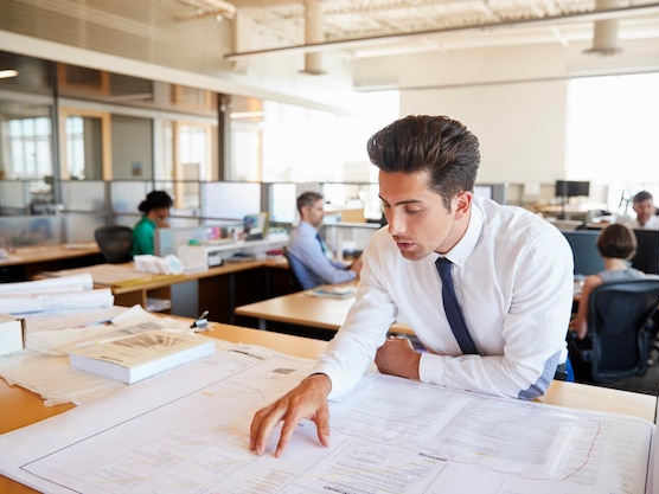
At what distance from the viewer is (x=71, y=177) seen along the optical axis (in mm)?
7987

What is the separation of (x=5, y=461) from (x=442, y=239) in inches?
35.6

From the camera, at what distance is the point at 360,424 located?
42.0 inches

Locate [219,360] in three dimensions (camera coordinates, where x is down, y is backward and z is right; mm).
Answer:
(284, -1434, -273)

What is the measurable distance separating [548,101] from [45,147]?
8.35 meters

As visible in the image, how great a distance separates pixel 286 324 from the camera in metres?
3.23

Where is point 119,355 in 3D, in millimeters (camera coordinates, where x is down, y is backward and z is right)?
(256, -1352, -493)

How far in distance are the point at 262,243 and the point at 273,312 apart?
200cm

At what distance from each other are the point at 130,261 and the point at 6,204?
3149 millimetres

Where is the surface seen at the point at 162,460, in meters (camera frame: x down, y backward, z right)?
(0.34, -0.93, -0.27)

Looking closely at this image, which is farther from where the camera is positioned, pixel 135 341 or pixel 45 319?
pixel 45 319

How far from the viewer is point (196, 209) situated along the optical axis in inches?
328

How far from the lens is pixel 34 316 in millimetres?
1838

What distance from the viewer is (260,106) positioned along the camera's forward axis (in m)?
9.34

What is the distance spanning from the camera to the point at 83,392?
123cm

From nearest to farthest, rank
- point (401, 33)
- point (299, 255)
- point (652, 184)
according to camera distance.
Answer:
point (299, 255) < point (401, 33) < point (652, 184)

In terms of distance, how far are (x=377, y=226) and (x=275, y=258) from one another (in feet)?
3.02

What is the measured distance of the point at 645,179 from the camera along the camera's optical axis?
9997mm

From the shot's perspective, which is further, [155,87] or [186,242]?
[155,87]

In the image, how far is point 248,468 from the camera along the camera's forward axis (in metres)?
0.90

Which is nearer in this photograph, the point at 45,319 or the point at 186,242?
the point at 45,319

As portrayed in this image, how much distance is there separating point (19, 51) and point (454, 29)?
14.4 ft

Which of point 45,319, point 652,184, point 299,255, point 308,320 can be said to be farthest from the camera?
point 652,184
